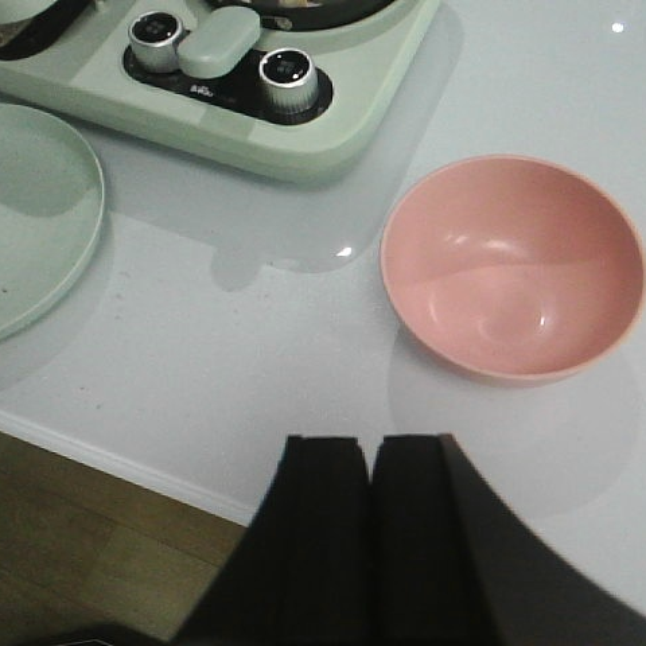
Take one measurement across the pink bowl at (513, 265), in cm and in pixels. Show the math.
Real size ≈ 13.2 cm
Edges: (383, 234), (643, 302)
Size in the image = √((643 − 383)² + (302 − 234)²) = 269 px
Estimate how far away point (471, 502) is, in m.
0.09
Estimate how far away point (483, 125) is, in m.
0.46
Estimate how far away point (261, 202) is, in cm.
43.3
